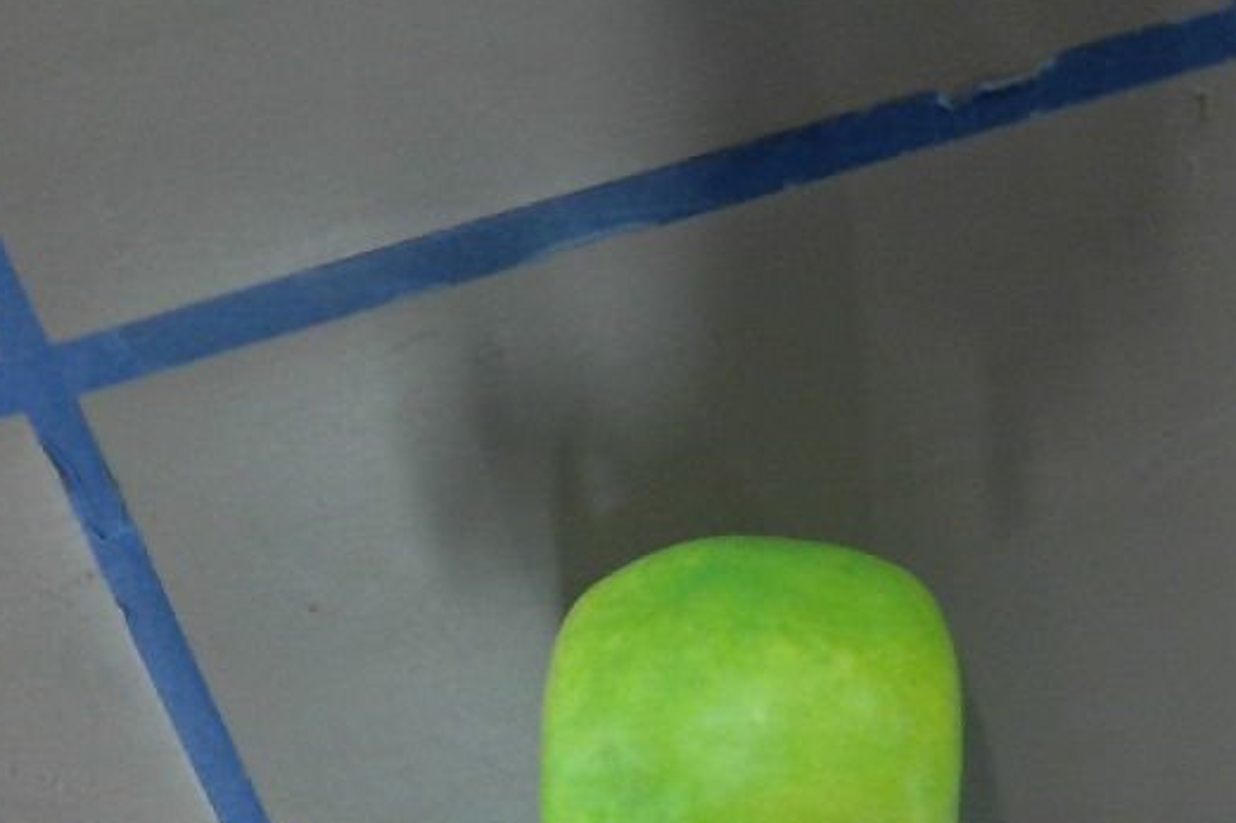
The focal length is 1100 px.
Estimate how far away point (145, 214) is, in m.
0.198
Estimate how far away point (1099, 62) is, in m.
0.202
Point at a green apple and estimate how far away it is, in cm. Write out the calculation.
Location: (753, 745)
Edges: (541, 760), (956, 781)
Span in the image = sqrt((956 - 541)^2 + (781 - 760)^2) = 416 px
Physical span: about 6.6 cm
Depth = focal length * physical span / span in the image = 1100 * 6.6 / 416 = 17.5 cm
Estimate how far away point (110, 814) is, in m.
0.233
